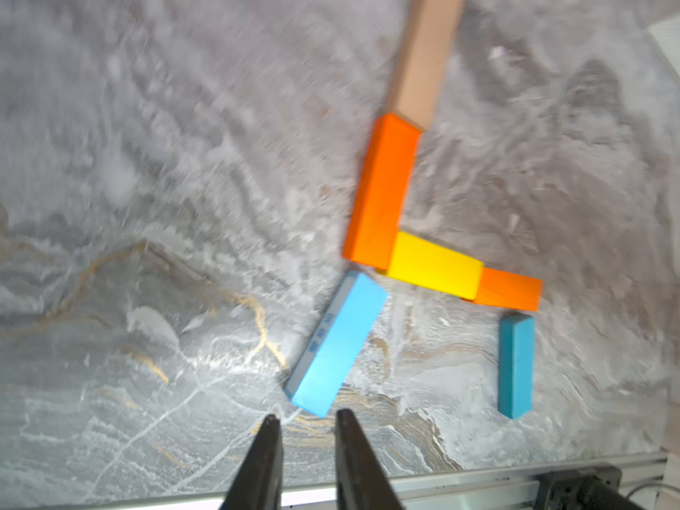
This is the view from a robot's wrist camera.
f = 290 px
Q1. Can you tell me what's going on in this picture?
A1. A dark two-fingered gripper is above a grey surface where tan, orange, yellow and blue blocks are laid out, some of them end to end.

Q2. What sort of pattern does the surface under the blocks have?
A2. Marble-like veins and swirls

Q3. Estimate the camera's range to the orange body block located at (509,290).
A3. 24 cm

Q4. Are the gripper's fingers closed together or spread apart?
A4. Spread apart

